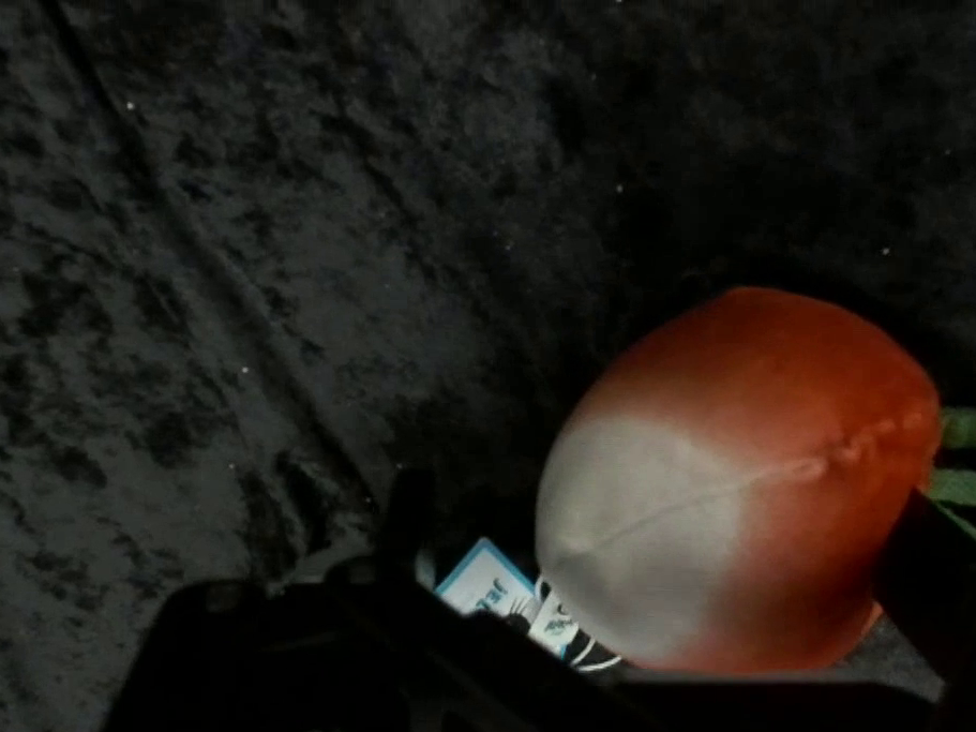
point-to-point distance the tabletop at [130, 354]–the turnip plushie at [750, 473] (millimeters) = 142
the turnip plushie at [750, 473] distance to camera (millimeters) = 132
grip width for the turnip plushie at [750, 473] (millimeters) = 61
